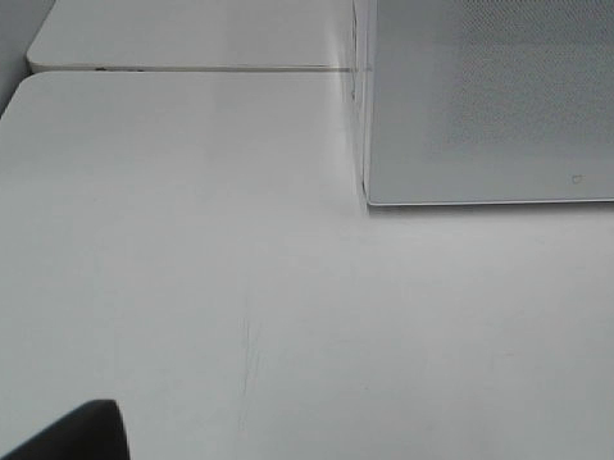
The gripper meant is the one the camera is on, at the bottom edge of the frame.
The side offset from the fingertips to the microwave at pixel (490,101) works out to 8.6cm right.
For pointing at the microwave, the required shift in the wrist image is up.
